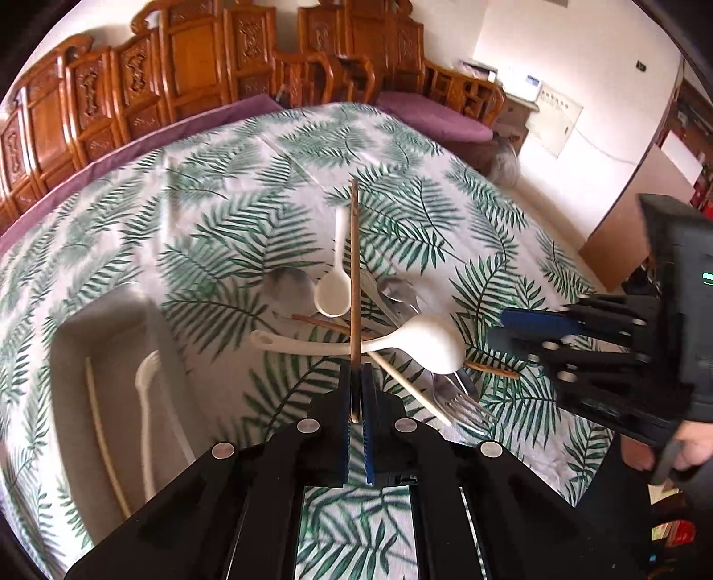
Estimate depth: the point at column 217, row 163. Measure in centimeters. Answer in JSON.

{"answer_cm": 34.9}

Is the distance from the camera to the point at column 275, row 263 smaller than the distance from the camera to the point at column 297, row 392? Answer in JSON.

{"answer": false}

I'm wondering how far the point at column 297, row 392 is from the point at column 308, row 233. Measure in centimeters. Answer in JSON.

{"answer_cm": 16.6}

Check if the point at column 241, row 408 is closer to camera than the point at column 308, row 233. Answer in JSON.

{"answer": true}

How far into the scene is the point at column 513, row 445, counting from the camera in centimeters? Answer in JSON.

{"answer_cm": 18.1}

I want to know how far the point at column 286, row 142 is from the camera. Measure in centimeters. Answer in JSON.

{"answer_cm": 40.2}

